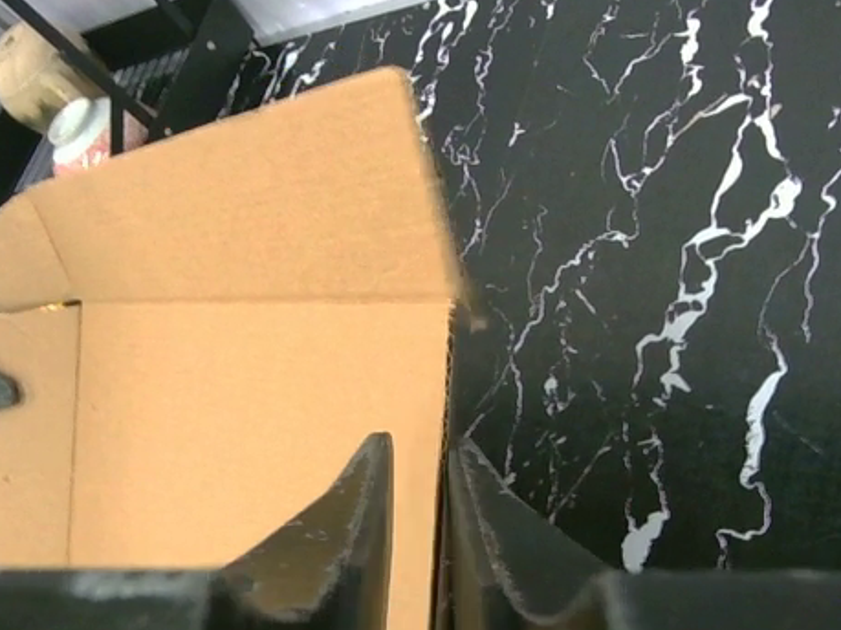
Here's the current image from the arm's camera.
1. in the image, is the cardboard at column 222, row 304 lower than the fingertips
No
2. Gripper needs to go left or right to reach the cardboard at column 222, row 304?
Left
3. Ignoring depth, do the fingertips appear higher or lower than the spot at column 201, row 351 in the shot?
Lower
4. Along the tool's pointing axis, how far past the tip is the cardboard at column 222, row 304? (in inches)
3.7 in
